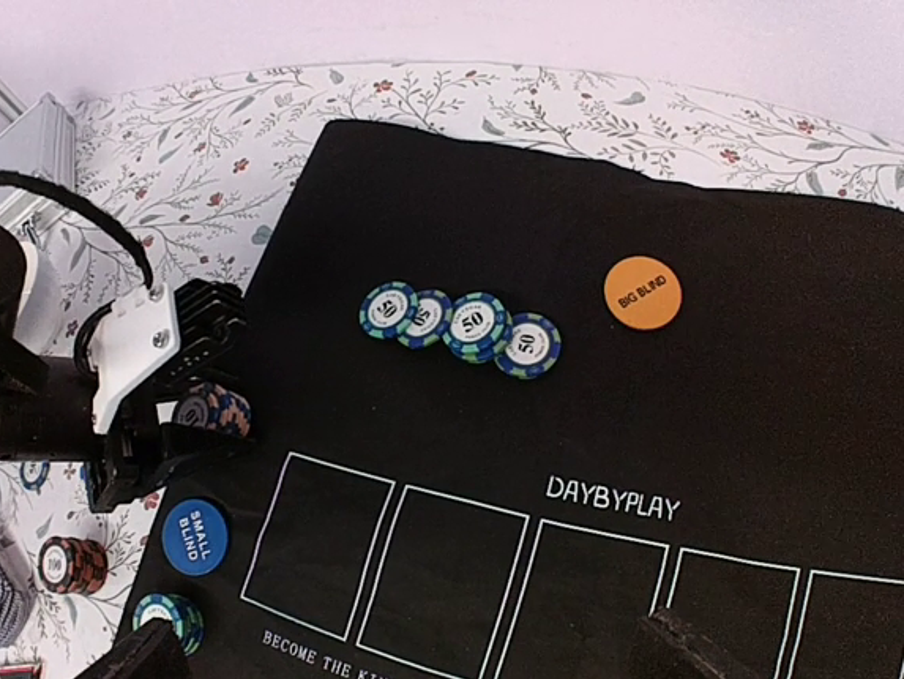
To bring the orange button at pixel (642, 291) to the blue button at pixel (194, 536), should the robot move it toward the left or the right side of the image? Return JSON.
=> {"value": "left"}
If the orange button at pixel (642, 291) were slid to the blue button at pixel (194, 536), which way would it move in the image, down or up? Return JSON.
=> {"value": "down"}
